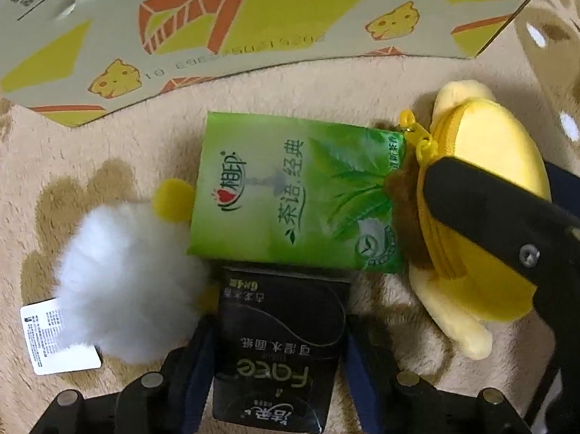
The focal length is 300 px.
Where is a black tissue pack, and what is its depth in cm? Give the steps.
Position in the image: (279, 346)
Edges: (216, 342), (340, 355)
Apparent span = √((340 - 216)² + (355 - 342)²) = 125 px
Physical span ≈ 4.5 cm
Distance = focal length × physical span / apparent span = 300 × 4.5 / 125 = 10.8 cm
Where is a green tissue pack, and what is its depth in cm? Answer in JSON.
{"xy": [296, 193], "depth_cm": 9.5}
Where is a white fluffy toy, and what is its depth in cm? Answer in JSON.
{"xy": [128, 278], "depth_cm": 8.6}
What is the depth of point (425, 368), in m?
0.12
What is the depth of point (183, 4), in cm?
7.3
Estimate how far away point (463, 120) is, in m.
0.08
